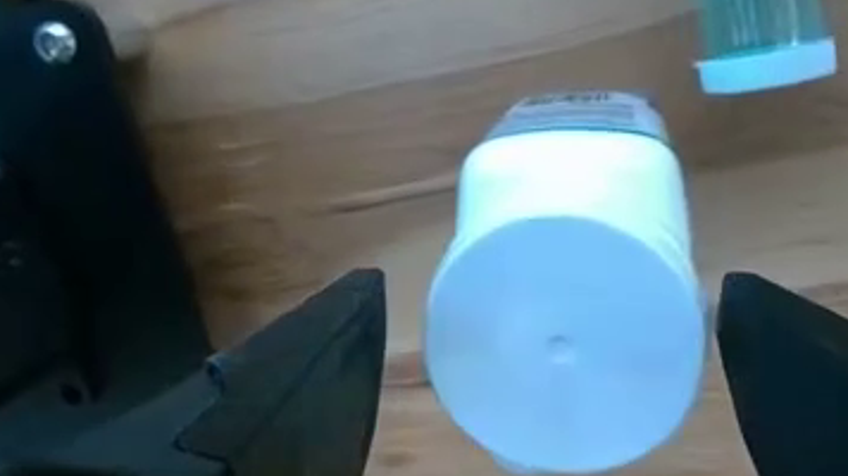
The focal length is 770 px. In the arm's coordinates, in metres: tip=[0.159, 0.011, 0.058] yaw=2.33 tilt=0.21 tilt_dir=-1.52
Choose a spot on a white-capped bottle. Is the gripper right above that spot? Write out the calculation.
White-capped bottle: at (565, 312)
Where the gripper would land: (569, 310)
Error right in the picture ≈ 0.001 m
Error up in the picture ≈ 0.006 m
Picture right, in the arm's axes = (cos(yaw), sin(yaw)) = (cos(2.33), sin(2.33)) = (-0.688, 0.725)
Picture up, in the arm's axes = (-sin(yaw), cos(yaw)) = (-0.725, -0.688)
Move = error right · picture right + error up · picture up = 0.001 · (-0.688, 0.725) + 0.006 · (-0.725, -0.688) = (-0.005, -0.003) m
Target = tip + move = (0.159, 0.011) + (-0.005, -0.003) = (0.154, 0.008) m
Length of the move = √((-0.005)² + (-0.003)²) = 0.006 m
Lined up (within 0.02 m)? 0.006 < 0.02, so yes
